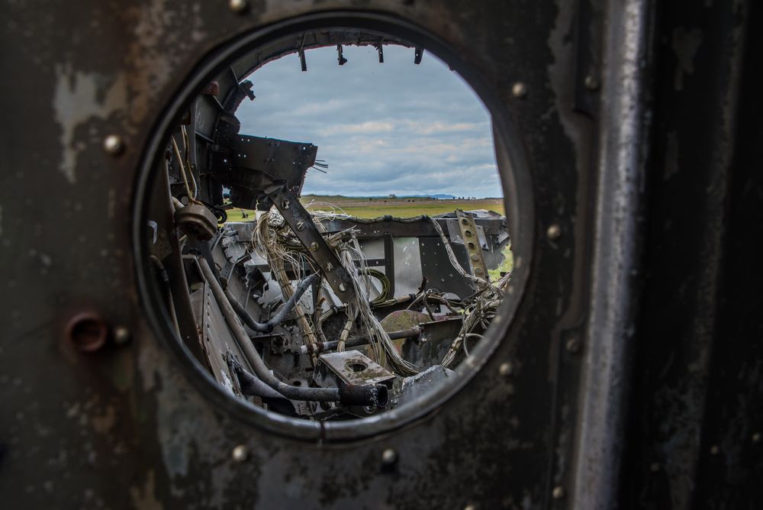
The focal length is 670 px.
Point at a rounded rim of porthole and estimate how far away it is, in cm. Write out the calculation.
Location: (510, 201)
Edge pixels: (300, 439), (379, 14)
Size in the image = sqrt((379 - 300)**2 + (439 - 14)**2) = 432 px
Actual size ~ 30.0 cm
Depth = focal length * actual size / size in the image = 670 * 30.0 / 432 = 46.5 cm
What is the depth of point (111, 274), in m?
0.44
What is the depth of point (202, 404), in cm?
45.5
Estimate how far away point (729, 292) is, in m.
0.49
